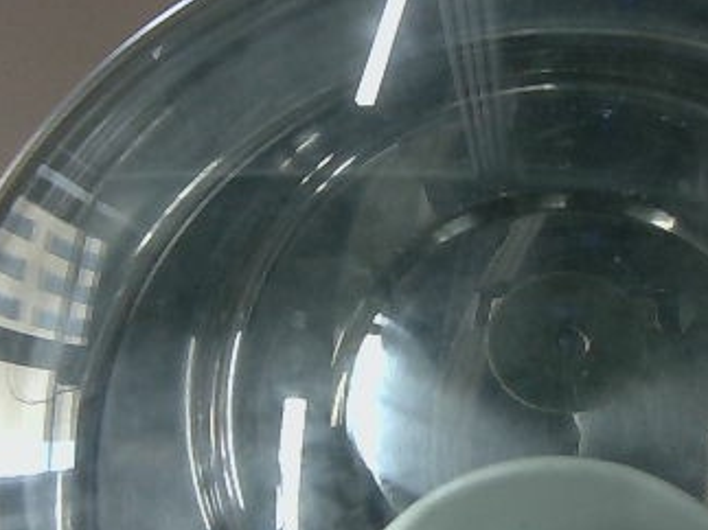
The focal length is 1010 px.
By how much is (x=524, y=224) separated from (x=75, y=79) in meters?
0.162

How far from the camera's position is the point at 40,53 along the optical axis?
33.6 centimetres

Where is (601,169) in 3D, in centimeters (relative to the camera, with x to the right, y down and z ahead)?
(5.9, -2.3, 23.5)

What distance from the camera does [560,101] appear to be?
21.8 centimetres

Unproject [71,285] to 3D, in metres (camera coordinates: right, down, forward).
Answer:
(-0.056, 0.004, 0.213)

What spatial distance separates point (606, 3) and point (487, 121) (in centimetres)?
4.5

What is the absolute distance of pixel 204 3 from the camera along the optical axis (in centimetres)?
18.4

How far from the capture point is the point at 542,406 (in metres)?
0.275

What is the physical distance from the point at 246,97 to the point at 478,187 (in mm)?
66

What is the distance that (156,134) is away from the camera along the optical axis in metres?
0.203

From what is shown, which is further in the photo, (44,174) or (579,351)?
(579,351)

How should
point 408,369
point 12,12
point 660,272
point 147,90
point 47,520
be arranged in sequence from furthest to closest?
1. point 12,12
2. point 408,369
3. point 660,272
4. point 47,520
5. point 147,90

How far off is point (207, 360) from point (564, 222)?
0.093 metres

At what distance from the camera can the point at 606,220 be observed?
9.69 inches

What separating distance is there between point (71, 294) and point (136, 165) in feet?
0.100

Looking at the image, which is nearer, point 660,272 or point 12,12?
point 660,272

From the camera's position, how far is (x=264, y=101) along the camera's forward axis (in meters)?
0.207

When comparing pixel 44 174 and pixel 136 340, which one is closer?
pixel 44 174

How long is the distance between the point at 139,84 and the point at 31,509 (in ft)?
0.298

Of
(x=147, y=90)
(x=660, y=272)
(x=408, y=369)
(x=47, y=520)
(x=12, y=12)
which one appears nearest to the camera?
(x=147, y=90)

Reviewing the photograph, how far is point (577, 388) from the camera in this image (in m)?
0.271

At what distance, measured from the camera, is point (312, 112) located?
21.4 centimetres

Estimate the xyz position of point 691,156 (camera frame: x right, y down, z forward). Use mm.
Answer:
(77, -25, 224)
